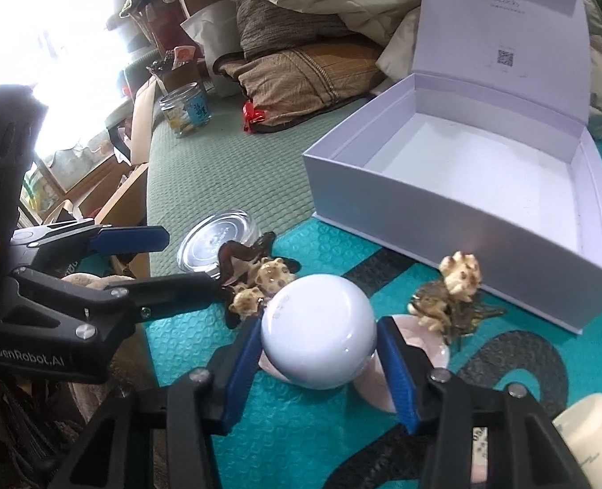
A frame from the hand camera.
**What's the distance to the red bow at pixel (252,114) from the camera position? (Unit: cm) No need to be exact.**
35 cm

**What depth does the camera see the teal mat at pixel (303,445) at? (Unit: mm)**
116 mm

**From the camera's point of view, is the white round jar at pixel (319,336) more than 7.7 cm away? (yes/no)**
Yes

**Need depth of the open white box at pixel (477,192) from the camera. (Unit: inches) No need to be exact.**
8 in

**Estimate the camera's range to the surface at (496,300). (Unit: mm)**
138 mm

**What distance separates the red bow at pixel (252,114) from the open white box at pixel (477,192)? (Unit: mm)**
301 mm

